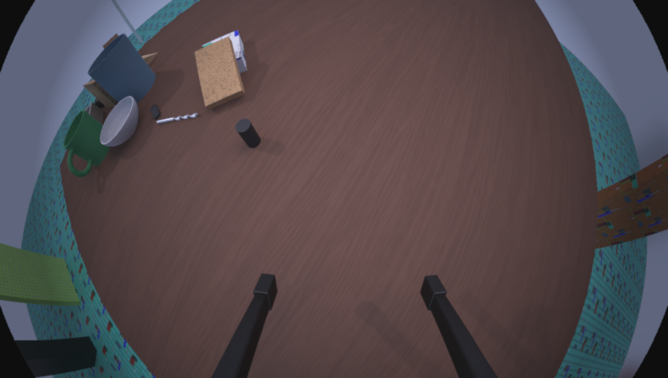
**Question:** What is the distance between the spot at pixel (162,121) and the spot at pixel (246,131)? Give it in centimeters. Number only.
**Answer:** 16

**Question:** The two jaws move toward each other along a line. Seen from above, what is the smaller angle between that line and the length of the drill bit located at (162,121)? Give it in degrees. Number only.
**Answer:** 0

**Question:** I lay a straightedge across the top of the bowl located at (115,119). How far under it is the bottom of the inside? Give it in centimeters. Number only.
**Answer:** 3

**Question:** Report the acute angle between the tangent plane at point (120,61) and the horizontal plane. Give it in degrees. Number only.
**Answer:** 89

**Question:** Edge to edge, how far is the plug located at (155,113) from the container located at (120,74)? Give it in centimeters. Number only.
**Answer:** 6

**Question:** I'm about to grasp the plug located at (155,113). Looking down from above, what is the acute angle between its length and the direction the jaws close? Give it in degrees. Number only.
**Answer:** 44

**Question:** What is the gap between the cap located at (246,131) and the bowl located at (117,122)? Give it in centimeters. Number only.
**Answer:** 20

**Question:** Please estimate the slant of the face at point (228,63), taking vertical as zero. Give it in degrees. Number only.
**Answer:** 62

